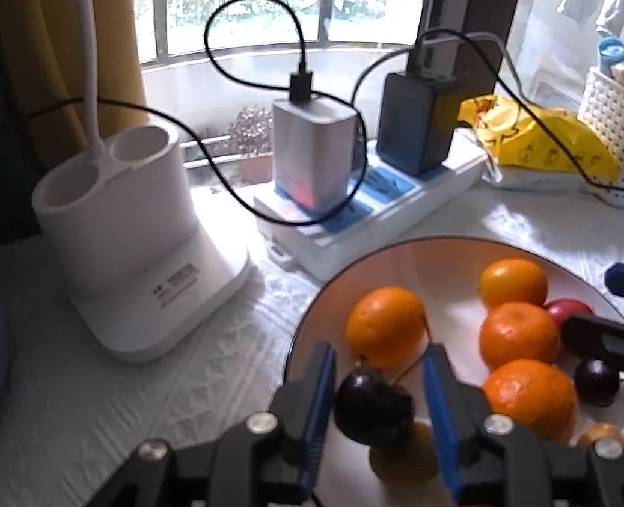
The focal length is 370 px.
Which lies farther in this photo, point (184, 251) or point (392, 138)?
point (392, 138)

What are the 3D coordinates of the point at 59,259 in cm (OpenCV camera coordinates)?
(-13.7, 0.2, 16.3)

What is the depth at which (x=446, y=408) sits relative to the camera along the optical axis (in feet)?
0.262

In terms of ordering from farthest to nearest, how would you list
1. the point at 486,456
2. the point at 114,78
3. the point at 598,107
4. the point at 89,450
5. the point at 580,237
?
the point at 598,107, the point at 580,237, the point at 114,78, the point at 89,450, the point at 486,456

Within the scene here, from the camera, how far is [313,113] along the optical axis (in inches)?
7.06

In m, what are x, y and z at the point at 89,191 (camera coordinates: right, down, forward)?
(-0.107, -0.029, 0.150)

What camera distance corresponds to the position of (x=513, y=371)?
0.371ft

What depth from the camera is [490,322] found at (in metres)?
0.146

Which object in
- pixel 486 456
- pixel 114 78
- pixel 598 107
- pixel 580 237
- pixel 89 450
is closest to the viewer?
pixel 486 456

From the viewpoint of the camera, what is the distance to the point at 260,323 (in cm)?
18.4

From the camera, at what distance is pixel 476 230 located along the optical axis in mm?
237

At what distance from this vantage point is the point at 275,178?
0.223 meters

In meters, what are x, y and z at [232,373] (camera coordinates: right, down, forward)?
(-0.038, 0.055, 0.163)

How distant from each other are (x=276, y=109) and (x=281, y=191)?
51 millimetres

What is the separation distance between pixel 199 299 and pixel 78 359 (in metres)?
0.078

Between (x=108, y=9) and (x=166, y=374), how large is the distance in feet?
0.615

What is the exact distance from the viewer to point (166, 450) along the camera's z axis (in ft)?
0.229

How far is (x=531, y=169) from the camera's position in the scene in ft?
0.843

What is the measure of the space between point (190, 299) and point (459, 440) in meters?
0.148

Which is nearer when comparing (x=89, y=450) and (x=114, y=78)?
(x=89, y=450)

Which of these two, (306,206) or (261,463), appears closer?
(261,463)

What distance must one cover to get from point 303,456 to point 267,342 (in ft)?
0.345

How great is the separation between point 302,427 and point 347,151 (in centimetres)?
14.9
